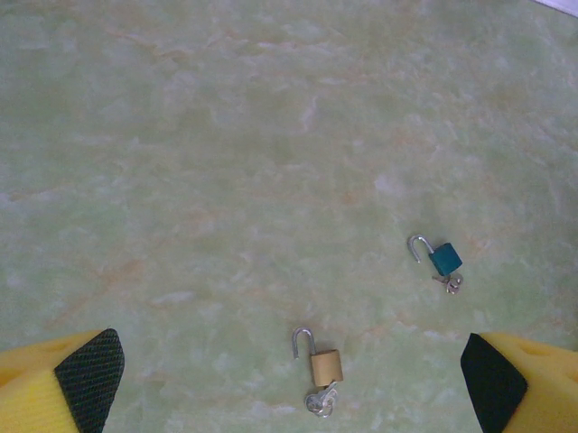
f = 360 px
Which would survive longer if the image were gradually cropped from the right: the blue padlock located at (444,258) or the brass padlock located at (325,366)?
The brass padlock.
If every pixel's x is replaced by the image width minus x, which side of the blue padlock located at (444,258) does the brass padlock located at (325,366) land on, left or right?
Right.
